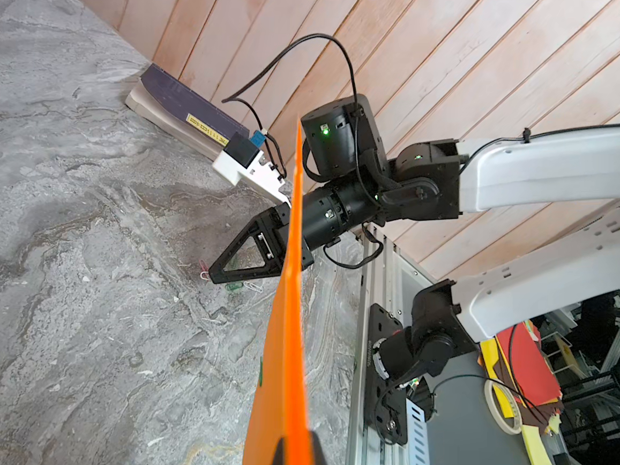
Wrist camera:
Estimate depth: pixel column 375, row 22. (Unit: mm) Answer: 581 mm
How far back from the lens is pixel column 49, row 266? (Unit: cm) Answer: 30.9 cm
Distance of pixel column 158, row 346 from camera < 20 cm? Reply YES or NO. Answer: NO
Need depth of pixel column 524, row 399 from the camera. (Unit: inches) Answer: 28.3 in
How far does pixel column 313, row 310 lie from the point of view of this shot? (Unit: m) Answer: 0.496 m
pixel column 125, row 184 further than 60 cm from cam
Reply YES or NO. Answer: NO
